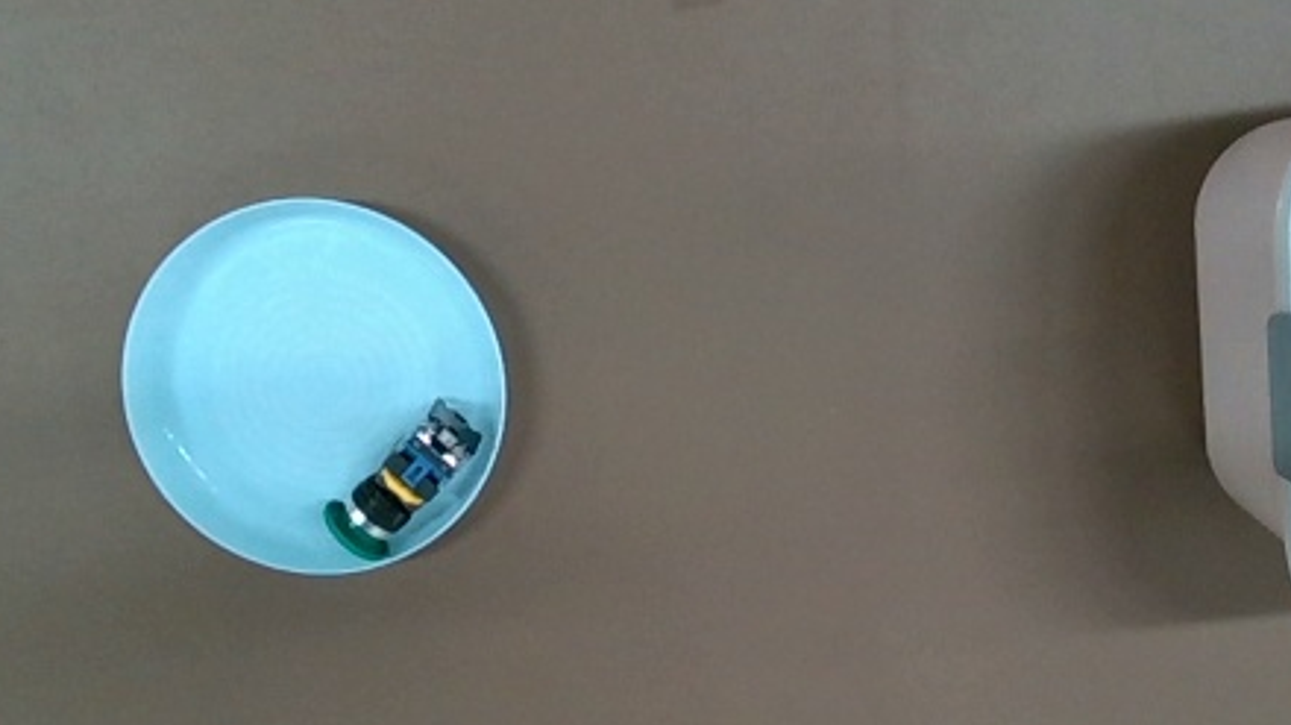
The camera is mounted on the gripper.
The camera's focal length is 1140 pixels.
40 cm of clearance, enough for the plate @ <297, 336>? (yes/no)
yes
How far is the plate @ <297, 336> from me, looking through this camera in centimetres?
It's roughly 55.9 cm from the lens.
